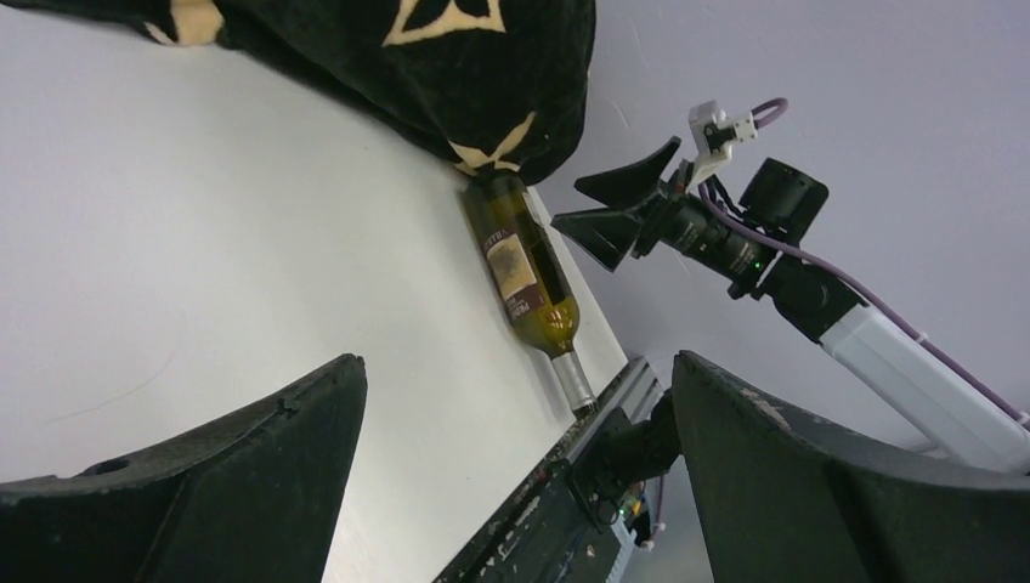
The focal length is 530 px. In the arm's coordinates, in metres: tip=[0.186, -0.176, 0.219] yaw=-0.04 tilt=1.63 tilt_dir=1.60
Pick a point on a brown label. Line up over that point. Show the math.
Brown label: pixel (505, 254)
Spot straight below the gripper: (172, 539)
Error right in the picture: about 0.191 m
Error up in the picture: about 0.347 m
Picture right, in the arm's axes = (cos(yaw), sin(yaw)) = (cos(-0.04), sin(-0.04)) = (0.999, -0.040)
Picture up, in the arm's axes = (-sin(yaw), cos(yaw)) = (0.040, 0.999)
Move = error right * picture right + error up * picture up = 0.191 * (0.999, -0.040) + 0.347 * (0.040, 0.999) = (0.205, 0.339) m
Goal = tip + move = (0.186, -0.176) + (0.205, 0.339) = (0.391, 0.163) m
Distance to move = sqrt(0.205^2 + 0.339^2) = 0.396 m
Lined up before moving (within 0.02 m)? 0.396 >= 0.02, so no
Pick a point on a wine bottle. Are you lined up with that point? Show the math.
Wine bottle: pixel (531, 282)
Spot straight below the gripper: (172, 539)
Error right in the picture: about 0.219 m
Error up in the picture: about 0.315 m
Picture right, in the arm's axes = (cos(yaw), sin(yaw)) = (cos(-0.04), sin(-0.04)) = (0.999, -0.040)
Picture up, in the arm's axes = (-sin(yaw), cos(yaw)) = (0.040, 0.999)
Move = error right * picture right + error up * picture up = 0.219 * (0.999, -0.040) + 0.315 * (0.040, 0.999) = (0.231, 0.306) m
Goal = tip + move = (0.186, -0.176) + (0.231, 0.306) = (0.417, 0.130) m
Distance to move = sqrt(0.231^2 + 0.306^2) = 0.383 m
Lined up (within 0.02 m)? 0.383 >= 0.02, so no
